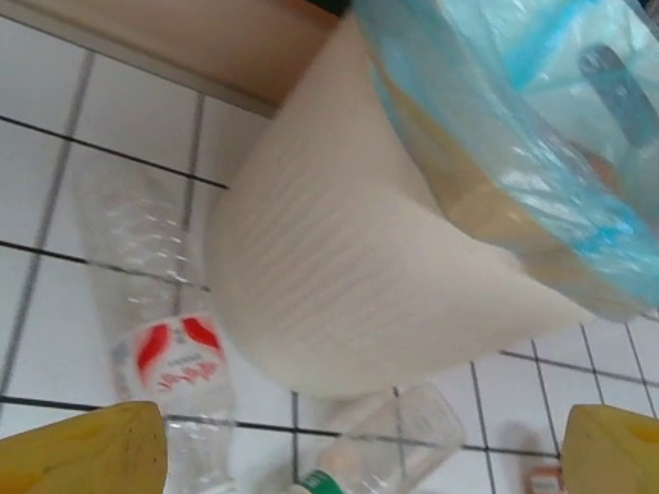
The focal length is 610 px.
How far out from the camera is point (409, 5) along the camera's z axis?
0.26 m

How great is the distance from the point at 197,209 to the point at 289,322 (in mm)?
152

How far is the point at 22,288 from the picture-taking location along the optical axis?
0.40 meters

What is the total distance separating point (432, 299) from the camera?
0.32 meters

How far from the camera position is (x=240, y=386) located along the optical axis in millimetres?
454

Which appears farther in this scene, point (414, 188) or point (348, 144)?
point (348, 144)

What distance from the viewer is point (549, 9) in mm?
402

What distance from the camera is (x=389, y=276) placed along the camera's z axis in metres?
0.32

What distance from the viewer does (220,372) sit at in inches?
15.10

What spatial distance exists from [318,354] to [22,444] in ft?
1.11

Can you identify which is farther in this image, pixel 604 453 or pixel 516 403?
pixel 516 403

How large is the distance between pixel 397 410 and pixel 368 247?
0.21 metres

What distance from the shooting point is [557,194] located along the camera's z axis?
23.2 centimetres

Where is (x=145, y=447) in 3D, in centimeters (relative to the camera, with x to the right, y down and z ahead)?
(-2.6, 2.9, 8.9)

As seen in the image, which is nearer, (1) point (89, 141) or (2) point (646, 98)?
(2) point (646, 98)

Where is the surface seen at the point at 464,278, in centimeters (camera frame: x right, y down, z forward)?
(6.6, 1.5, 29.6)

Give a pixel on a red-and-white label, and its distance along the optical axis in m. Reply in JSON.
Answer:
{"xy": [168, 354], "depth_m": 0.370}

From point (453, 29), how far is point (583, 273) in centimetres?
11.9
